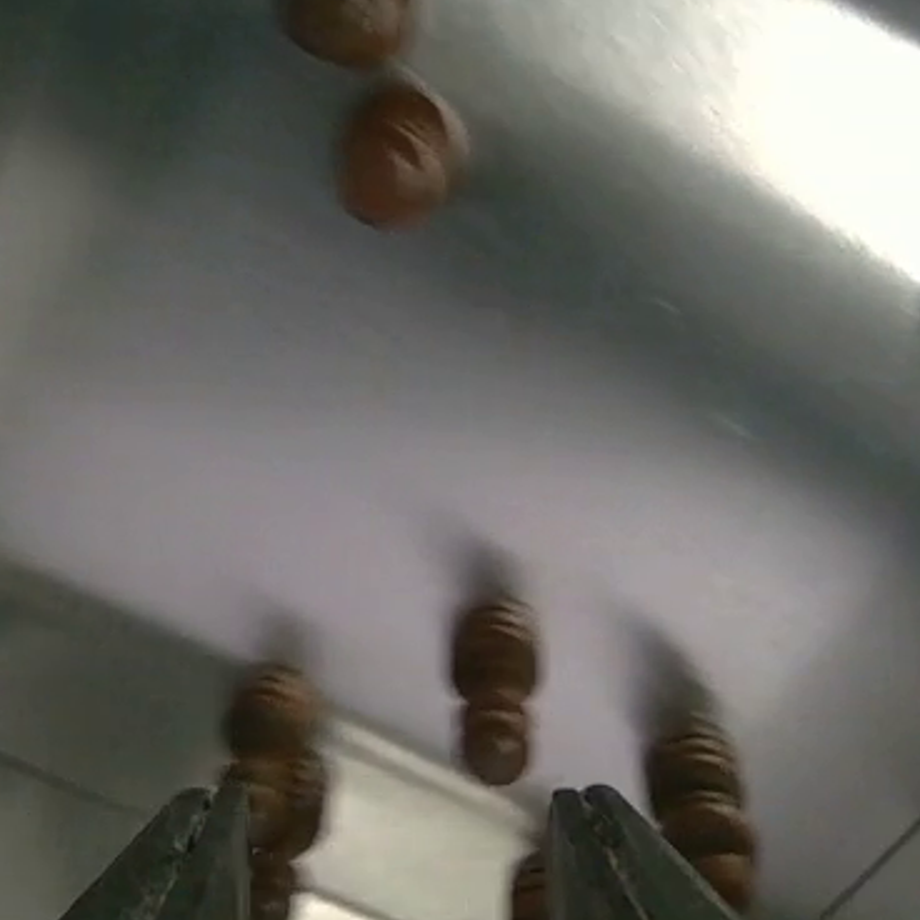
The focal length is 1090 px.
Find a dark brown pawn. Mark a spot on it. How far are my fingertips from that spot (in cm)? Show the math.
Where the fingertips would meet: at (395, 843), depth: about 9.5 cm
Dark brown pawn: at (271, 718), depth: about 18.2 cm
Ahead = object depth - fingertip depth = 18.2 - 9.5 = 8.7 cm
Right of the fingertips: about -1.9 cm
Down from the fingertips: about 1.0 cm
Straight-line distance = sqrt(ahead^2 + right^2 + down^2) = sqrt(8.7^2 + (-1.9)^2 + 1.0^2) = 9.0 cm
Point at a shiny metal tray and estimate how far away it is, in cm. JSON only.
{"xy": [188, 411], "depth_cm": 17.0}
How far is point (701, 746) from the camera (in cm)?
18.3
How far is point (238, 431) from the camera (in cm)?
17.0
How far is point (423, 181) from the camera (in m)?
0.12
